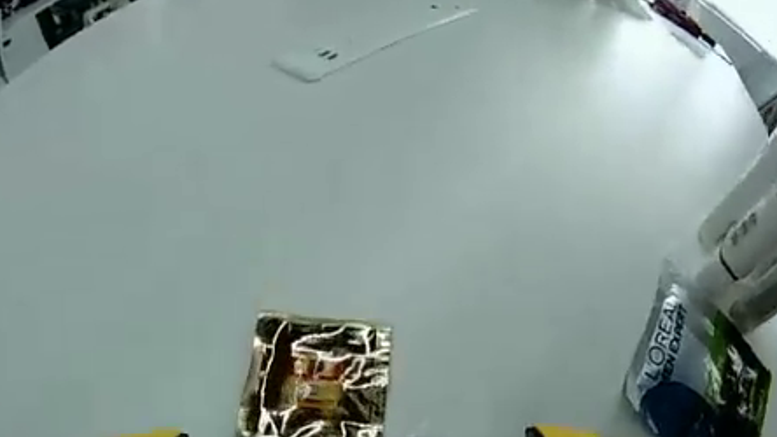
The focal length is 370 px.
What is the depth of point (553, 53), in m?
0.332
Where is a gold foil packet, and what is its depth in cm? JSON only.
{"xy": [315, 388], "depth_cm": 15.6}
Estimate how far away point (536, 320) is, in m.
0.171
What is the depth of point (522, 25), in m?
0.372
